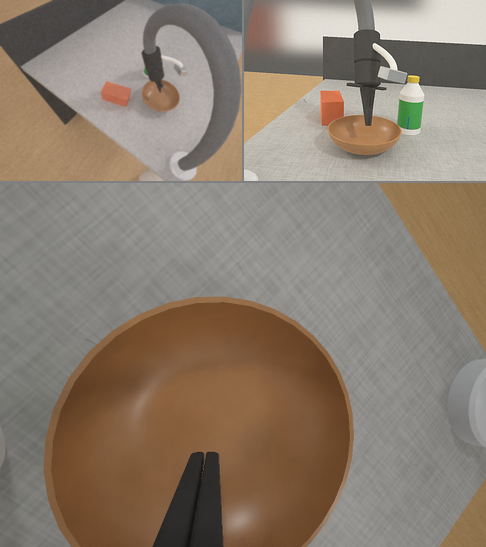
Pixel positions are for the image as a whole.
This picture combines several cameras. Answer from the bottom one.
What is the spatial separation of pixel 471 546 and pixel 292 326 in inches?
94.91

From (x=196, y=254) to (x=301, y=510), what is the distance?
19.1 centimetres

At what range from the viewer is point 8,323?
0.128 metres

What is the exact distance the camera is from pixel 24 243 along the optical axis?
0.423ft

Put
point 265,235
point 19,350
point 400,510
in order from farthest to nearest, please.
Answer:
1. point 400,510
2. point 265,235
3. point 19,350

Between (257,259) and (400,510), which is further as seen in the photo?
(400,510)

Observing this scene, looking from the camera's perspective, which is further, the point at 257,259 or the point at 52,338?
the point at 257,259

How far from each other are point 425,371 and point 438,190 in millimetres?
1782

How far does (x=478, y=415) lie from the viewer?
0.203 meters

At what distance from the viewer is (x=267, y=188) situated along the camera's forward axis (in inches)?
6.52

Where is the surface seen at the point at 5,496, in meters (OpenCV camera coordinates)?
(-0.145, 0.080, 0.130)

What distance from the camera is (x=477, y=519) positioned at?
1.488 metres

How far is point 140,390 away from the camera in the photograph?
0.451 feet

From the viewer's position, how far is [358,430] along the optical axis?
0.194 m

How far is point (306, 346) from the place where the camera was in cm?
13.6

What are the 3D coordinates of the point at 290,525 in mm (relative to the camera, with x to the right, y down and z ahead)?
(32, 107, 143)

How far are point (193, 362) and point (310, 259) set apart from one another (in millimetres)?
125
